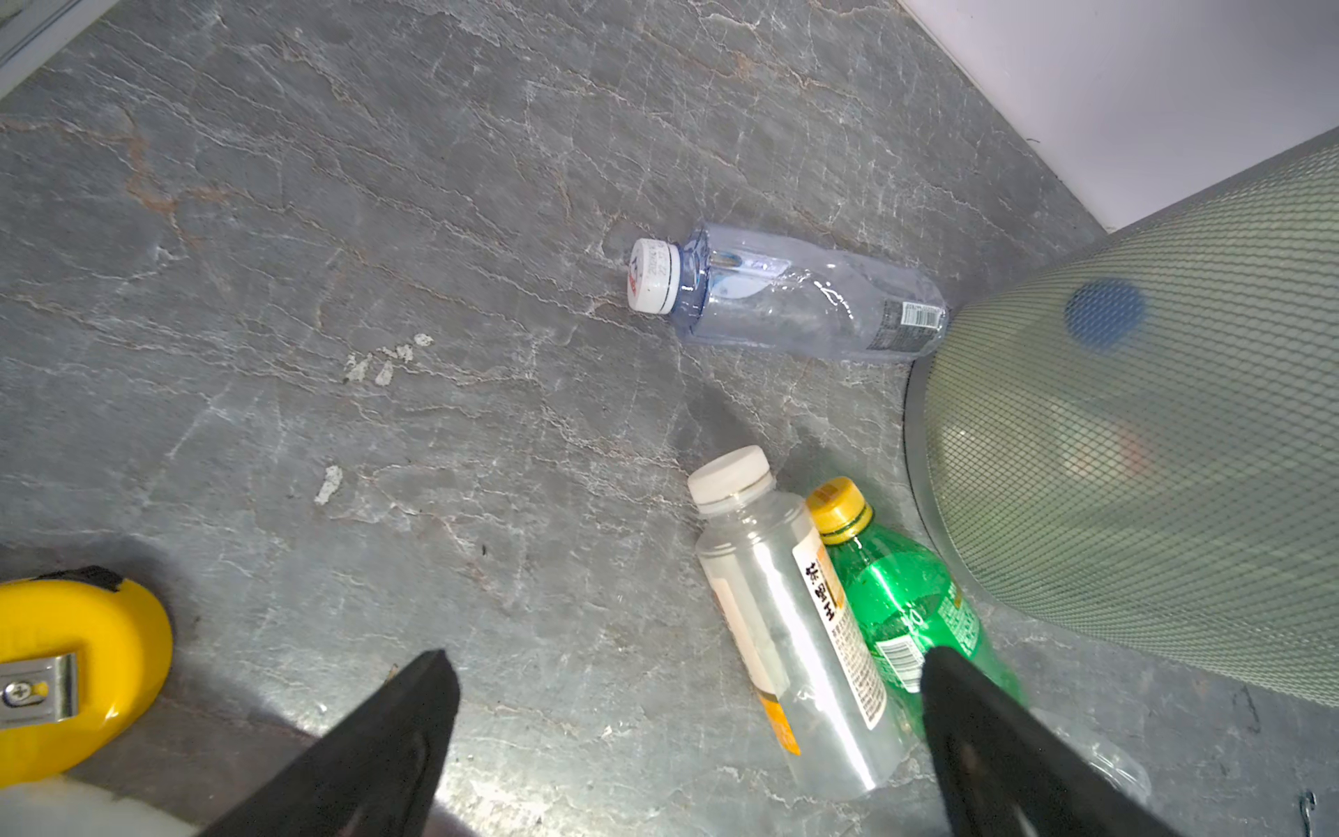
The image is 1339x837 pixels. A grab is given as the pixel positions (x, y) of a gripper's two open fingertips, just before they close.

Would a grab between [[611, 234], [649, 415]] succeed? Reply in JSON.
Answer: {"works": false, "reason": "off_balance"}

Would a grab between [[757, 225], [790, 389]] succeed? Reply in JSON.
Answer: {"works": true}

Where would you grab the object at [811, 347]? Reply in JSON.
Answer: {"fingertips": [[799, 234], [799, 391]]}

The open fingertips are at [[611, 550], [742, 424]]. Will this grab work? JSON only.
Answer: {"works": false, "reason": "off_balance"}

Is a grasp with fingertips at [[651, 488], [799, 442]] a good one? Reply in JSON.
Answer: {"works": false, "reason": "off_balance"}

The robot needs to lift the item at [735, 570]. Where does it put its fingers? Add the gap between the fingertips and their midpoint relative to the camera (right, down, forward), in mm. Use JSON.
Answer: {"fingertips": [[705, 662], [846, 580]], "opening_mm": 87, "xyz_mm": [51, 95, 232]}

